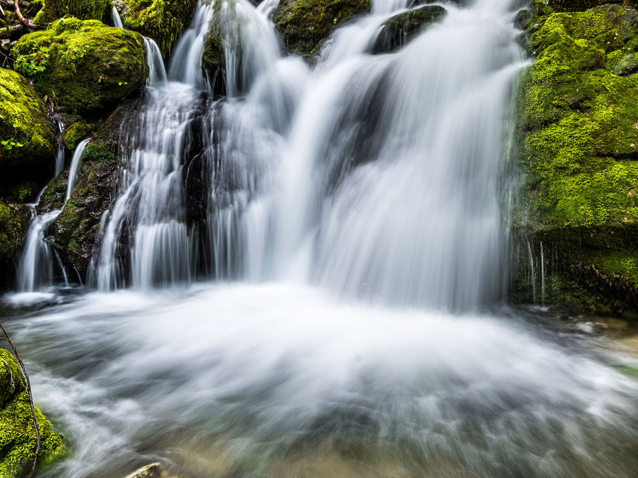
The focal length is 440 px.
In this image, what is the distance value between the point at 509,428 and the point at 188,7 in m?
8.86

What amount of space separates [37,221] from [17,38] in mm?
3942

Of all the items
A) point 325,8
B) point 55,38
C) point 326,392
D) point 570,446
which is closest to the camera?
point 570,446

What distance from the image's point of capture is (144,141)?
6767 millimetres

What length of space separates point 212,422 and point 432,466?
1.52 metres

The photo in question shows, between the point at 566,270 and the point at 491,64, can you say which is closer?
the point at 566,270

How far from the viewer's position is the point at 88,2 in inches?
320

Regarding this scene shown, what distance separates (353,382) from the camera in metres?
3.57

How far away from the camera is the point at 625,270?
157 inches

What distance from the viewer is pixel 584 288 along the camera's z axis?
4264 millimetres

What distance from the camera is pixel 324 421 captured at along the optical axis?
3026 mm

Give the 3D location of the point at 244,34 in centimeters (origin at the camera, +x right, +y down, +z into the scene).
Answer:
(-133, -374, 828)

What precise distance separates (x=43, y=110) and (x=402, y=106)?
16.8ft

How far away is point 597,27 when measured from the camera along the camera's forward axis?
17.8 feet

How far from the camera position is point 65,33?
7.17 meters

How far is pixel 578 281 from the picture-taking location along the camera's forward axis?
4281 mm

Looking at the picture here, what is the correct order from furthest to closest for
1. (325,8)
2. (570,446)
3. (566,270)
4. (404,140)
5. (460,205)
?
1. (325,8)
2. (404,140)
3. (460,205)
4. (566,270)
5. (570,446)

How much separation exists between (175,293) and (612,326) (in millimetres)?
5130

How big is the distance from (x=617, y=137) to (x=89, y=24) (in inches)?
305

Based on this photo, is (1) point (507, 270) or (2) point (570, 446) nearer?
(2) point (570, 446)

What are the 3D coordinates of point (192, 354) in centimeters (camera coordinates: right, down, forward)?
(-119, 111, 423)

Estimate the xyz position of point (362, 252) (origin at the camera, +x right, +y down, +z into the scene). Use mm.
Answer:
(579, 182, 5579)

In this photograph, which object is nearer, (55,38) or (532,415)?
(532,415)
